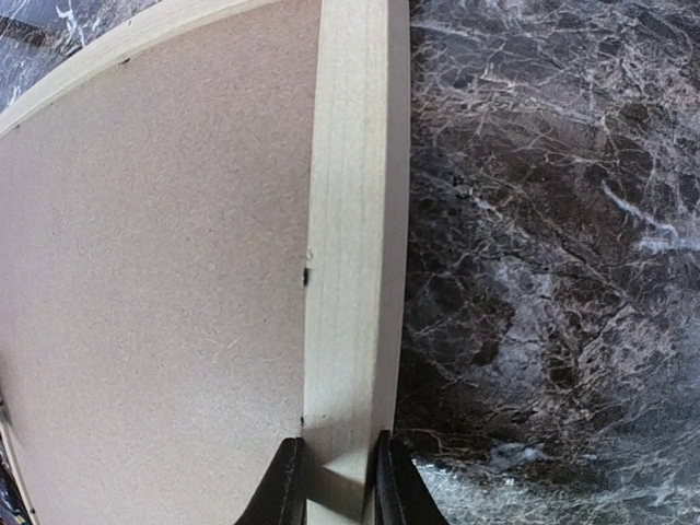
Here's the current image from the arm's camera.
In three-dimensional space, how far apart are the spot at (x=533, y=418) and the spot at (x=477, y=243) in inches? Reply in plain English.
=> The spot at (x=477, y=243) lies at a distance from the spot at (x=533, y=418) of about 2.1 inches.
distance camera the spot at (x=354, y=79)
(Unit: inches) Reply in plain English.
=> In this image, the depth of the spot at (x=354, y=79) is roughly 3.4 inches.
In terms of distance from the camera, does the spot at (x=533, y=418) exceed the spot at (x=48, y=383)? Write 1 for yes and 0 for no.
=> 0
